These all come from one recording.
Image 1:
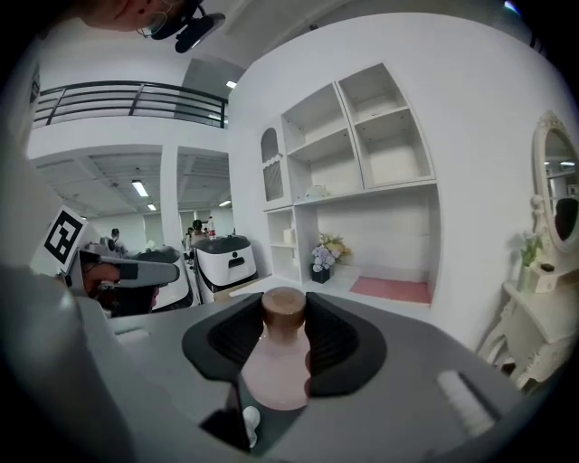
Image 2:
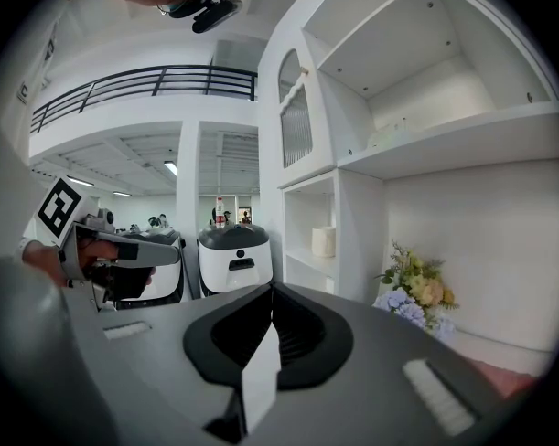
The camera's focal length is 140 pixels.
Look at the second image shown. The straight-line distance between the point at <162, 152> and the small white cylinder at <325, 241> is 332.5 centimetres.
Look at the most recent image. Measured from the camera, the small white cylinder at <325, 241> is 41.9 centimetres away.
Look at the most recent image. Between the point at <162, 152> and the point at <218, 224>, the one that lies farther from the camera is the point at <162, 152>.
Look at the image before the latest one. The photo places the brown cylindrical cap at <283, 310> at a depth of 8.2 centimetres.
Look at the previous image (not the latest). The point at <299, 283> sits 86.7 centimetres from the camera.
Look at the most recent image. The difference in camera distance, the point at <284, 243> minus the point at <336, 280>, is 24.1 centimetres.
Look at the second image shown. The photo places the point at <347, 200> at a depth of 29.7 centimetres.
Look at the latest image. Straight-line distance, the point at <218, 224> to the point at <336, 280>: 91.2 centimetres.
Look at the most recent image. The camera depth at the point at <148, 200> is 399.6 centimetres.
